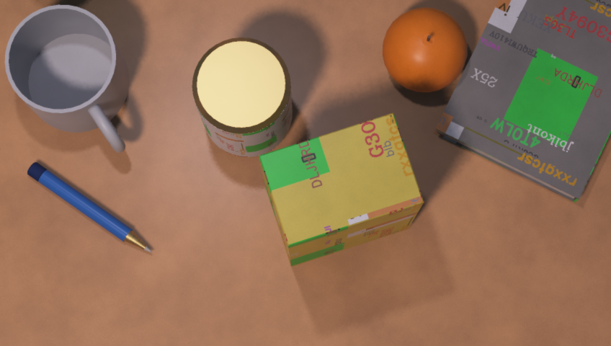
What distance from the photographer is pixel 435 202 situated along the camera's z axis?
111.3 centimetres

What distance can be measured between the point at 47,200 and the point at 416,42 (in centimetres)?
32.7

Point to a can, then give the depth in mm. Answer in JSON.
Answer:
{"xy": [243, 96], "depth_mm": 1015}

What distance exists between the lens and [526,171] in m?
1.10

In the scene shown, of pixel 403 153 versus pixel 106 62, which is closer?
pixel 403 153

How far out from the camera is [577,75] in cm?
110.9

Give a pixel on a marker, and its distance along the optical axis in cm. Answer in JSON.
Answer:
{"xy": [85, 205], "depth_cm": 110.1}

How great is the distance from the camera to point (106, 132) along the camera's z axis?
1055 mm

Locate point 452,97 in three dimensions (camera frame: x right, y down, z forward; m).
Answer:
(0.120, -0.061, 1.107)

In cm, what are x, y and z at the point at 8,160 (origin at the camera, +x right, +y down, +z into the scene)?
(-24.5, -1.0, 111.9)

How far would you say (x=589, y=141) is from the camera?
3.611 feet

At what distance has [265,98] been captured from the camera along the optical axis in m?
1.01

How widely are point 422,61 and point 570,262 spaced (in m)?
0.20

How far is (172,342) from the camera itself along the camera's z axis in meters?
1.09

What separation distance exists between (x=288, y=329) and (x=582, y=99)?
0.994 feet

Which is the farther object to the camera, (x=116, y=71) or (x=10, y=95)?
(x=10, y=95)

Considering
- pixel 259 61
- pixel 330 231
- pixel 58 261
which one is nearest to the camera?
pixel 330 231

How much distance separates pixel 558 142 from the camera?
1.10 meters

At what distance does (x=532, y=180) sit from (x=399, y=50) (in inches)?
6.16
